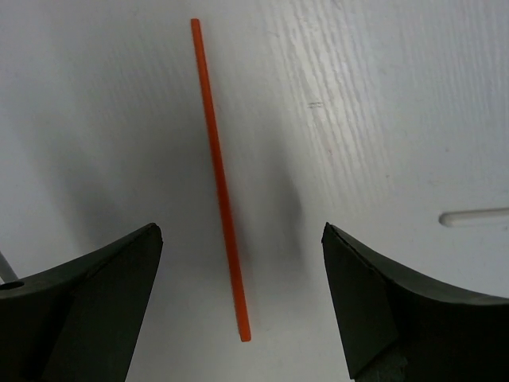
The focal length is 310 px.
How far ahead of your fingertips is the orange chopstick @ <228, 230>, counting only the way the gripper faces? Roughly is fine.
Approximately 19 mm.
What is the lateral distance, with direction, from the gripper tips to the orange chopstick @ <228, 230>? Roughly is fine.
9 mm left to line up with the orange chopstick @ <228, 230>.
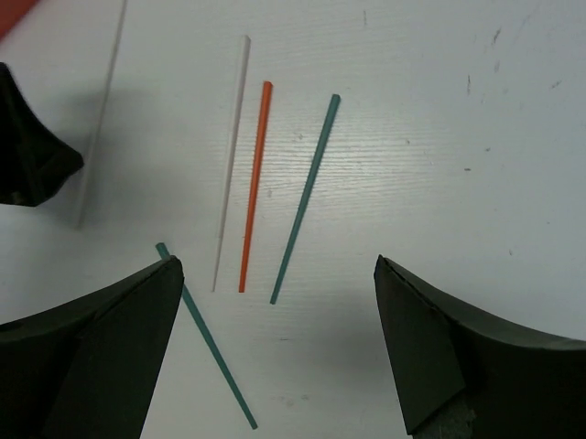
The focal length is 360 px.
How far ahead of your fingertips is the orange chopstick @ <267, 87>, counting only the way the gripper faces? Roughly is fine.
Approximately 212 mm.
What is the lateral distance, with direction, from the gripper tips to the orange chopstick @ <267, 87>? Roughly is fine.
18 mm left to line up with the orange chopstick @ <267, 87>.
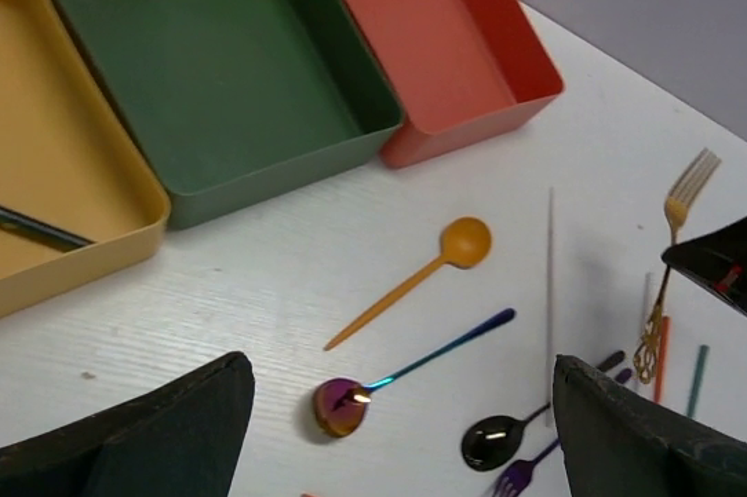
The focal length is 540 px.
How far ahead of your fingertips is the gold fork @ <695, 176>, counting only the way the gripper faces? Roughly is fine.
Approximately 290 mm.
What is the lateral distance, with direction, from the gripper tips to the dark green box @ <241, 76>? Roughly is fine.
134 mm left to line up with the dark green box @ <241, 76>.
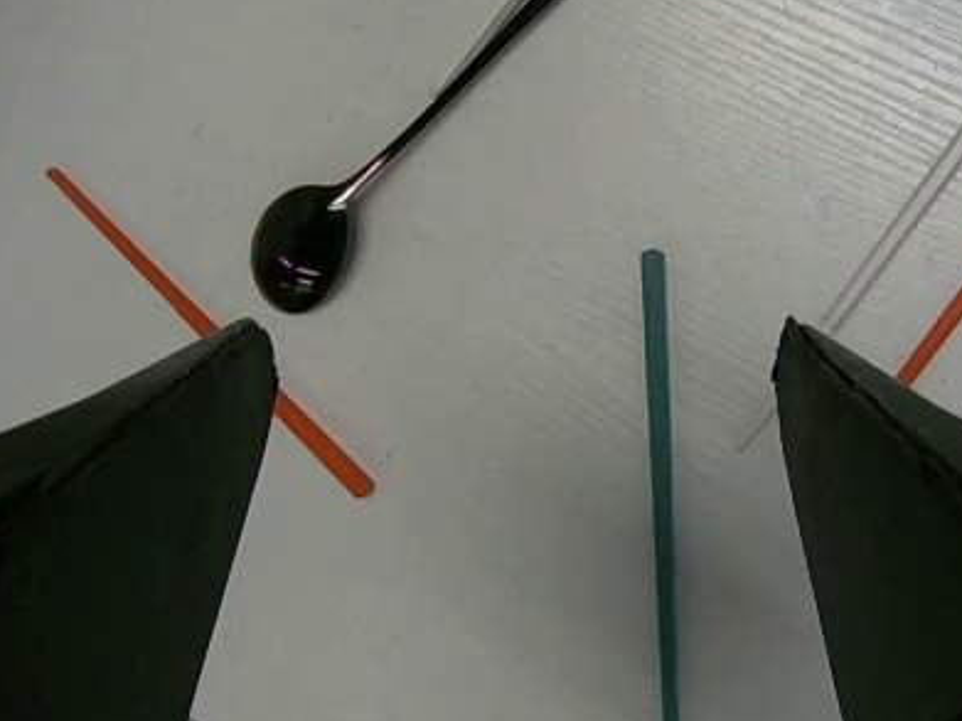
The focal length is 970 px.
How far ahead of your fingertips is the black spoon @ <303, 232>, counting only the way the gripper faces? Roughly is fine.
Approximately 135 mm.
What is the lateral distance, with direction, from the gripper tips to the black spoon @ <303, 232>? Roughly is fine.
87 mm left to line up with the black spoon @ <303, 232>.
